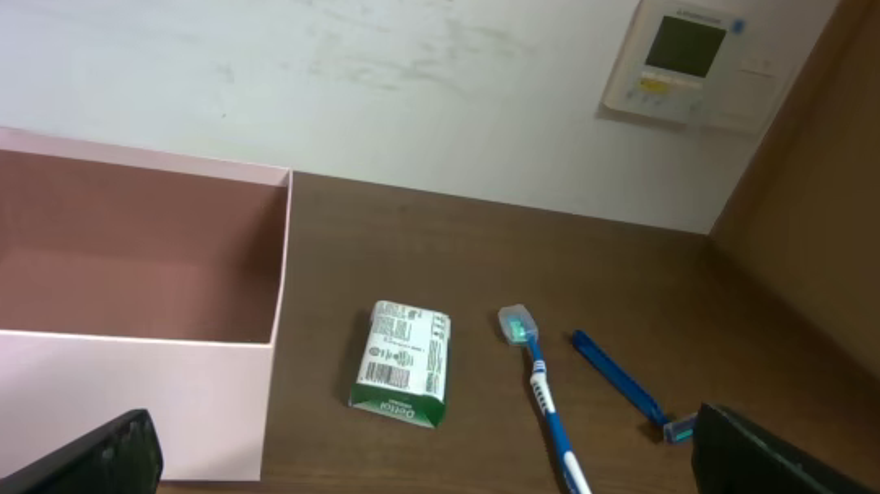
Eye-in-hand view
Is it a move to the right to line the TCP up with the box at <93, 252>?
No
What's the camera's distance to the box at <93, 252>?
39.4 cm
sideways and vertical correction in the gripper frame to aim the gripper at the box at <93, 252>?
24.1 cm left / 9.7 cm down
